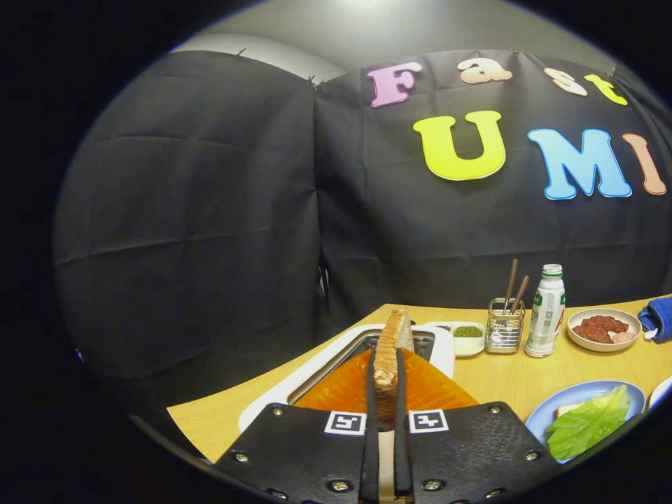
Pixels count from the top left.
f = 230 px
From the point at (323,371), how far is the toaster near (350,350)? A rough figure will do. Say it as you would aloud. forty-nine millimetres
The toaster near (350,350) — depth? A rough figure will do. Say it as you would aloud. two hundred sixteen millimetres
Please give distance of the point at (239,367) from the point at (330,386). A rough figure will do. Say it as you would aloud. seven hundred millimetres
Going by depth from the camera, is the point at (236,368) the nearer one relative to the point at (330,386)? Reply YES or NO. NO
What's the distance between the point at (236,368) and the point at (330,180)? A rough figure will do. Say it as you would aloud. eight hundred fifty-seven millimetres
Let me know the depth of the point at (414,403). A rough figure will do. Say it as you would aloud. seventy-one millimetres
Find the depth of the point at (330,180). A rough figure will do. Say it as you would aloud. eight hundred sixty-two millimetres
